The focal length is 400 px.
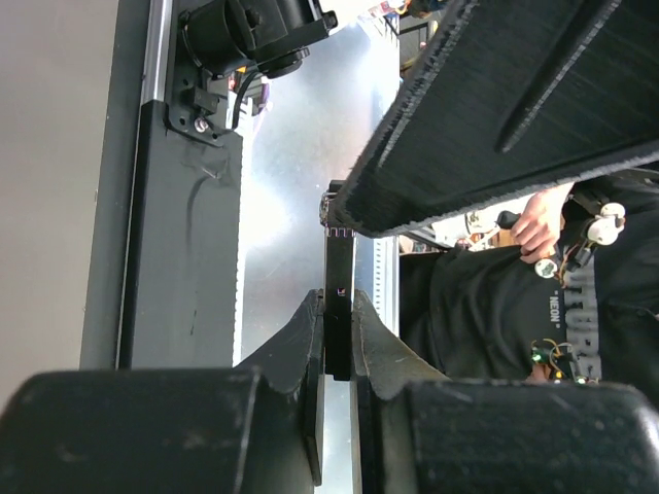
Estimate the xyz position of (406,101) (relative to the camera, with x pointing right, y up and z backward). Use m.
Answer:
(0.015, 0.031, -0.084)

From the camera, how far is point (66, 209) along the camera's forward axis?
0.298 m

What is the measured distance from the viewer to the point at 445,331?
3.300ft

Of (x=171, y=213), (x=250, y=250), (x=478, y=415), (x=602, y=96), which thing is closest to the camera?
(x=478, y=415)

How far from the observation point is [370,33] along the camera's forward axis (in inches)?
31.26

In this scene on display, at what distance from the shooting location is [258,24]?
330 mm

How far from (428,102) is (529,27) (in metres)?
0.023

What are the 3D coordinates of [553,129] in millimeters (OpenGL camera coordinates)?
(44, 24, -80)

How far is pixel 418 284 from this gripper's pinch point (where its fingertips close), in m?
0.935

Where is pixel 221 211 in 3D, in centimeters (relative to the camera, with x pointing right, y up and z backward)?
(-12.0, 3.8, -42.8)

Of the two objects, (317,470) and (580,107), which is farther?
(317,470)

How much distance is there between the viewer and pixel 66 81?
0.301 metres

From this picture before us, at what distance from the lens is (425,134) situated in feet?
0.277

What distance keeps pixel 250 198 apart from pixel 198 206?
0.273 feet

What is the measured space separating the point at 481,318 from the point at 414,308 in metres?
0.166

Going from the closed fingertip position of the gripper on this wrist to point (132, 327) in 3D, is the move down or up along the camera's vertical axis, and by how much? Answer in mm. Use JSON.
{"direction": "down", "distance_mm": 49}

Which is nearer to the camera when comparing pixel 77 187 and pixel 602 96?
pixel 602 96

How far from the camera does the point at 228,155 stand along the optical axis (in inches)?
17.32

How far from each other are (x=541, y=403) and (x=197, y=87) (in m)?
0.424

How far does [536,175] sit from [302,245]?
0.486m

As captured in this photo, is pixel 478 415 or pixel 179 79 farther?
pixel 179 79

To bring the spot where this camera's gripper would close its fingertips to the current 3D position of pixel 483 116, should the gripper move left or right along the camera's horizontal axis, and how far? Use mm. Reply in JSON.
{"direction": "right", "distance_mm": 30}

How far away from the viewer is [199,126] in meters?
0.396

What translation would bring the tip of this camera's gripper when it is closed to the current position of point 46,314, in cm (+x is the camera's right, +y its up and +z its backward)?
(-20.6, -2.8, -13.4)

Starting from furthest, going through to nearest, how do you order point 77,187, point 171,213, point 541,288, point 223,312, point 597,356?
point 541,288, point 597,356, point 223,312, point 171,213, point 77,187

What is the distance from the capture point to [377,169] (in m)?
0.087

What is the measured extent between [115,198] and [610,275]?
3.237 feet
